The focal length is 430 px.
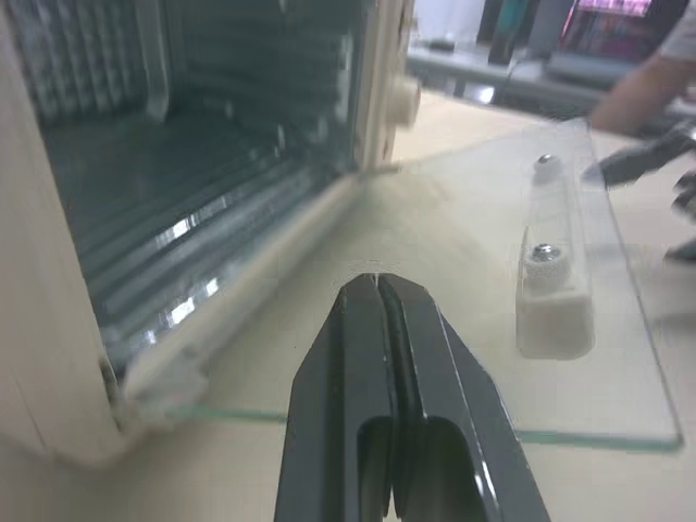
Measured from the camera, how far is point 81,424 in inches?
5.29

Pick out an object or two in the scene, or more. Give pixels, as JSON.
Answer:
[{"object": "hinge", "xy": [377, 285]}, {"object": "wire rack", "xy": [208, 163]}]

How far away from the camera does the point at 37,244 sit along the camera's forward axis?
102 millimetres

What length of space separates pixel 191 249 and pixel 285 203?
0.08 meters

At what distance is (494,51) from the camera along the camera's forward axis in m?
0.98

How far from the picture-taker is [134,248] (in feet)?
0.72

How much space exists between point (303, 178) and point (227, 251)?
0.11 metres

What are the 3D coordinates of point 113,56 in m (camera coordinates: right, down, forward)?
(-0.196, -0.173, 0.353)

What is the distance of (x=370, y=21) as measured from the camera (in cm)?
27.9

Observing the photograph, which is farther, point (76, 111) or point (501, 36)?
point (501, 36)

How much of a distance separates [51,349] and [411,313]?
10.3 centimetres

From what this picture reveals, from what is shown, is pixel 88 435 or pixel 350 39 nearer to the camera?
pixel 88 435

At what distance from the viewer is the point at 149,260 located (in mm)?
213

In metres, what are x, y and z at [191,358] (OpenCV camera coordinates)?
(-0.062, 0.038, 0.170)

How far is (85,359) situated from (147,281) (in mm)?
79

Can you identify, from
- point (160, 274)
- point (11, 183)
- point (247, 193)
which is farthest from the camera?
point (247, 193)

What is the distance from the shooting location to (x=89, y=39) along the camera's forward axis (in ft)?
1.10

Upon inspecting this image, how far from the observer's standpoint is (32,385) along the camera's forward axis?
0.394 ft
